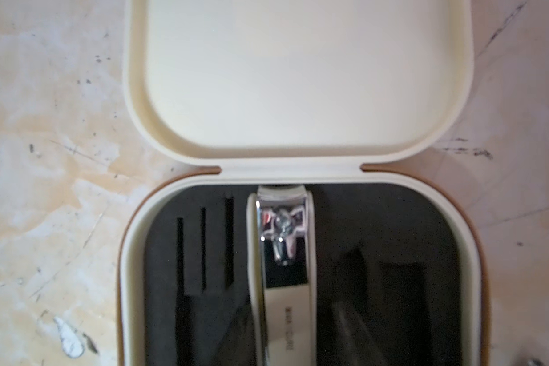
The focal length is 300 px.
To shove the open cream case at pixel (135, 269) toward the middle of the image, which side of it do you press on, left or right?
left

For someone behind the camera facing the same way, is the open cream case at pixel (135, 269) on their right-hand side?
no

